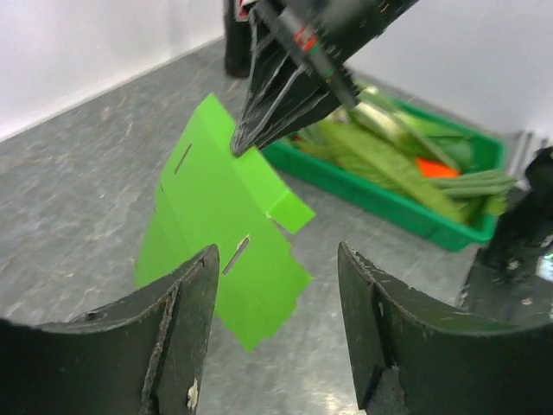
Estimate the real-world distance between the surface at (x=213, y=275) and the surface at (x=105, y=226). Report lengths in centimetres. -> roughly 38.9 cm
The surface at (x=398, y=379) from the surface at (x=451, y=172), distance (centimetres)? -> roughly 54.0 cm
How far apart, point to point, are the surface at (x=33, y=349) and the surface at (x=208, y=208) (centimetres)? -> roughly 22.9 cm
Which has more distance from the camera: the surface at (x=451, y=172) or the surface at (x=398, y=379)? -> the surface at (x=451, y=172)
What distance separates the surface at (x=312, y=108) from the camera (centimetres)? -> roughly 24.4 cm
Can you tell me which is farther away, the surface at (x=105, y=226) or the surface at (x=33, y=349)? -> the surface at (x=105, y=226)
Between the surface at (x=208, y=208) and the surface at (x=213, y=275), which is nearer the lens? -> the surface at (x=213, y=275)
